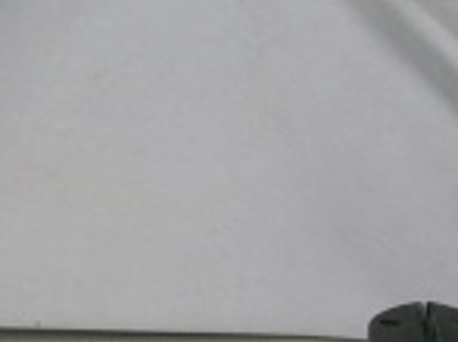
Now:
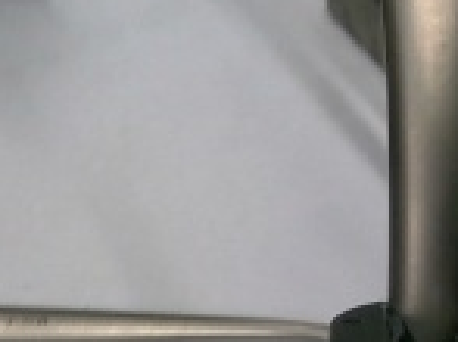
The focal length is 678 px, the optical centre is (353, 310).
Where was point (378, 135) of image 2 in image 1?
[455, 61]
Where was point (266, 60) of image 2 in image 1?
out of view
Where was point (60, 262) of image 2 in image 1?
[1, 259]
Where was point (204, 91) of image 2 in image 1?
[206, 17]
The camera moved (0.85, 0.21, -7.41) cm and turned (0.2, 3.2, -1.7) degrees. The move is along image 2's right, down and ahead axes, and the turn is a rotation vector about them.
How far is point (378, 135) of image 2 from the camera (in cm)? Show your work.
Match in image 1: (455, 61)
Lens distortion: small
With the camera's turn undone = (455, 61) rotated by (-0.2, -3.2, 1.7) degrees = (424, 68)
Parallax in y = 68 − 135 = -67 px
Pixels from centre = 68 − 310 = -242 px
Depth = (focal length × move down − pixels from centre × move ahead) / parallax = (678 × 0.21 − (-242) × (-7.41)) / (-67) = (142.38 − 1793.22) / (-67) = -1650.84 / (-67) = 24.6 cm
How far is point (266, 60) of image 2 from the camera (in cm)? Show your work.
Match in image 1: out of view, so can't triangulate
Depth ≈ 26.2 cm
